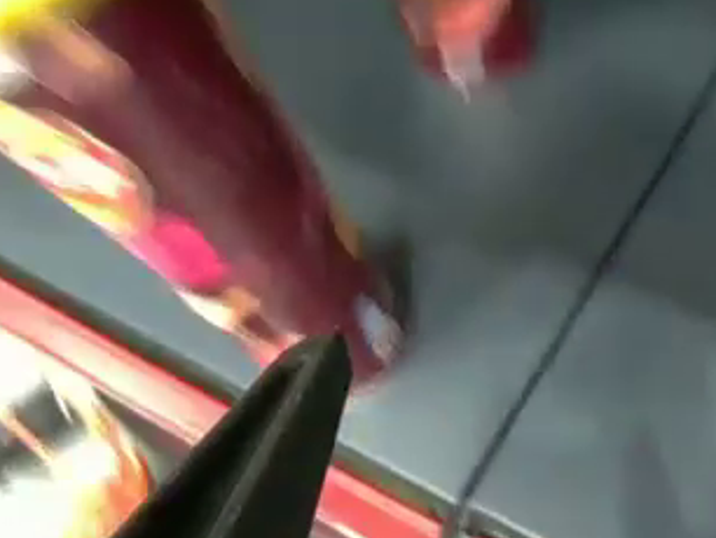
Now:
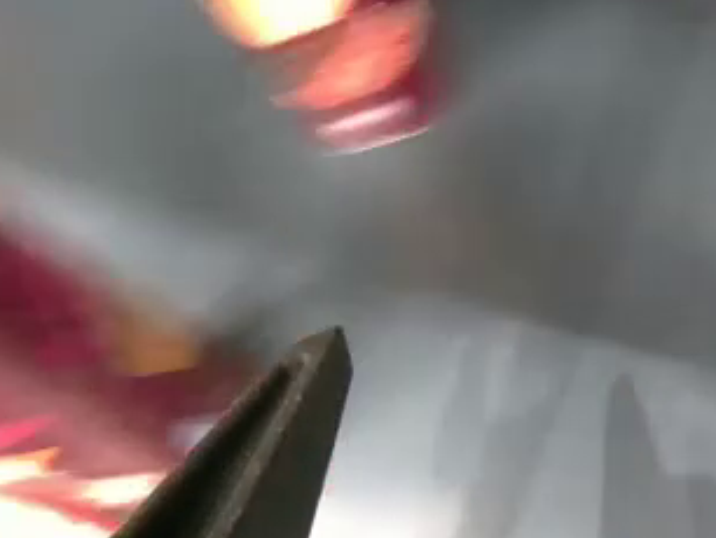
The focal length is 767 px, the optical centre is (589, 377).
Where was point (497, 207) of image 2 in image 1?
[555, 160]
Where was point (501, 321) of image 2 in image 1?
[543, 261]
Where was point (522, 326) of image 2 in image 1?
[561, 268]
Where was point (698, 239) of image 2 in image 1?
out of view
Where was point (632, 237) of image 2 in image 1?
[674, 205]
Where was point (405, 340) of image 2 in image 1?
[454, 265]
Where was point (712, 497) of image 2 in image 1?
[709, 443]
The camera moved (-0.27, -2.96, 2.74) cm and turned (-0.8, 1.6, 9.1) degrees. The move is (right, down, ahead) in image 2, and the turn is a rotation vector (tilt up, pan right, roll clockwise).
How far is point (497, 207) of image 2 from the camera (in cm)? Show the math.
In image 1: (555, 160)
Lens distortion: small
With the camera's turn undone = (555, 160) rotated by (0.8, -1.6, -9.1) degrees = (498, 158)
Parallax in y = 158 - 207 = -49 px
Pixels from centre = 158 - 377 = -219 px
Depth = (focal length · move down - pixels from centre · move ahead) / parallax = (767 · (-2.96) - (-219) · 2.74) / (-49) = (-2270.32 - (-600.06)) / (-49) = -1670.26 / (-49) = 34.1 cm
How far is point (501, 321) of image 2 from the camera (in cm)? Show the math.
In image 1: (543, 261)
Lens distortion: small
With the camera's turn undone = (543, 261) rotated by (0.8, -1.6, -9.1) degrees = (503, 260)
Parallax in y = 260 - 321 = -61 px
Pixels from centre = 260 - 377 = -117 px
Depth = (focal length · move down - pixels from centre · move ahead) / parallax = (767 · (-2.96) - (-117) · 2.74) / (-61) = (-2270.32 - (-320.58)) / (-61) = -1949.74 / (-61) = 32.0 cm
